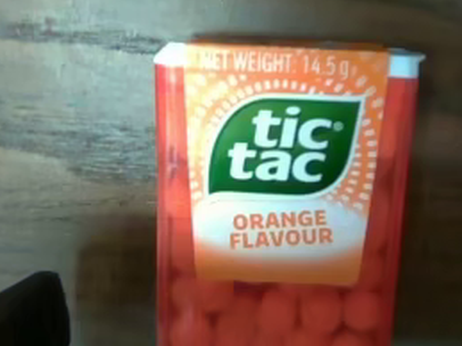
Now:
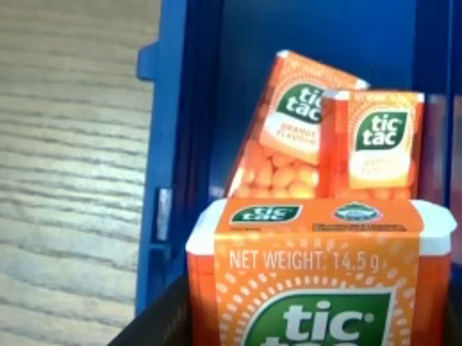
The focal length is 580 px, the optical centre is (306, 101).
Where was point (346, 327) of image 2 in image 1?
moved
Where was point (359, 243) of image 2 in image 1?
moved
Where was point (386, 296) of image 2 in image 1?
moved
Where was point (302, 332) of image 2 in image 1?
moved
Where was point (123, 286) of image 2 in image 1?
out of view
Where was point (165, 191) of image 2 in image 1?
out of view
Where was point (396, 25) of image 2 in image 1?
out of view
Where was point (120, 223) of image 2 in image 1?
out of view
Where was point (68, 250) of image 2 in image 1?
out of view
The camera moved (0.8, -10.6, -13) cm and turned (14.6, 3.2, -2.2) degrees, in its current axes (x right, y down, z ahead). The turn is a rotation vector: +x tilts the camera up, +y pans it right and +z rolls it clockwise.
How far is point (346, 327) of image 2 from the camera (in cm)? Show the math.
In image 1: it moved, so can't triangulate
Estimated depth ≈ 7.8 cm
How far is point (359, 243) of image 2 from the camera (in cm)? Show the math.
In image 1: it moved, so can't triangulate
Estimated depth ≈ 7.6 cm
